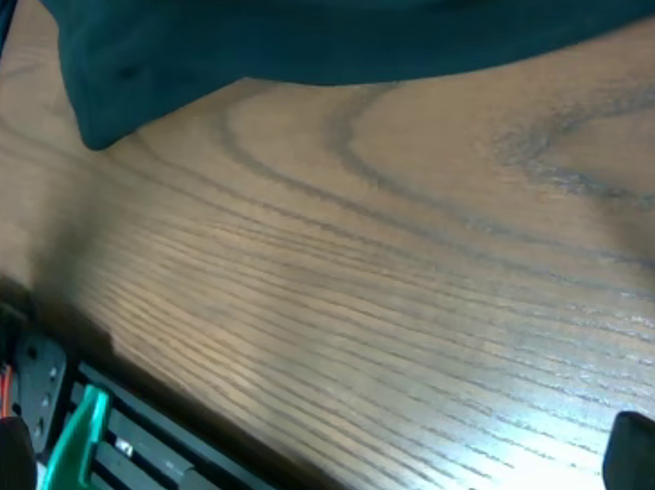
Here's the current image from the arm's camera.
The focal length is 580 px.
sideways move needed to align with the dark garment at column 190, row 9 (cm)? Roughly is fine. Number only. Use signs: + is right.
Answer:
-7
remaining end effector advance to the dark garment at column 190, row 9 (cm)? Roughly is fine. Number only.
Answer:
29
